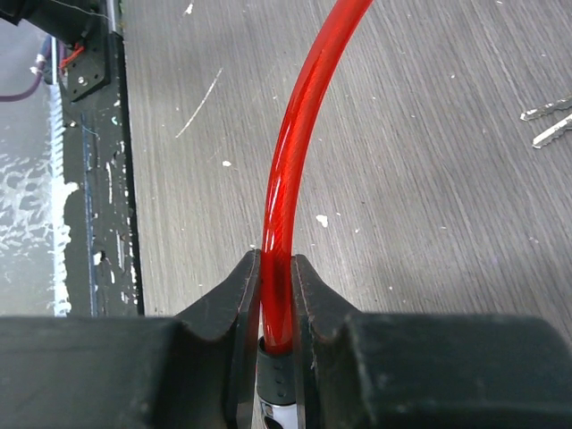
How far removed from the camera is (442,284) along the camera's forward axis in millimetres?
218

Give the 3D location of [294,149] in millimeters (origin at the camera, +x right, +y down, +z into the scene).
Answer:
(5, -26, 135)

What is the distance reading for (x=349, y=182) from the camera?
0.842 ft

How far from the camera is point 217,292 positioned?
9.8cm

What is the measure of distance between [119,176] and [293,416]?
1.067 feet

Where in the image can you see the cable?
(290,152)

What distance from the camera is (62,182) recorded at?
421mm

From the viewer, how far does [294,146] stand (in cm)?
13.5

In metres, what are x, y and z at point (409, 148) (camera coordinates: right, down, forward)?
(0.088, -0.048, 0.240)

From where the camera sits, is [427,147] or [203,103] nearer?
[427,147]

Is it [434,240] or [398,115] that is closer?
[434,240]

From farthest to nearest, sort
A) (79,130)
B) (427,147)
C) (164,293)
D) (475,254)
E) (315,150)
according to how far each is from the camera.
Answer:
(79,130) > (164,293) > (315,150) > (427,147) > (475,254)

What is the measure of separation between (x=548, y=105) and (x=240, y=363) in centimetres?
23.6

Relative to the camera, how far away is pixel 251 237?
288 mm

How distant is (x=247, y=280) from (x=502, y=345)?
0.270 ft

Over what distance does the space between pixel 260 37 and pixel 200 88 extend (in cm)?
7.5

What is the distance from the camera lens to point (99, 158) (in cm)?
40.0

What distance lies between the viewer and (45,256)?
41.4 centimetres
